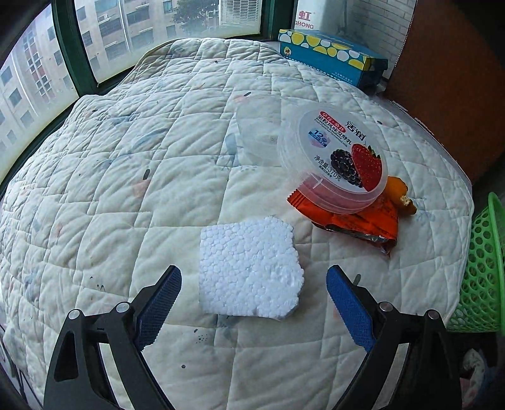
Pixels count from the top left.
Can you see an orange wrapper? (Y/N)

Y.

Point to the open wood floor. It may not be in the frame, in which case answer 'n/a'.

n/a

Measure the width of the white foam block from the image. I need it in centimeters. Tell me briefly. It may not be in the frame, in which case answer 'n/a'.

About 6 cm, judging by the image.

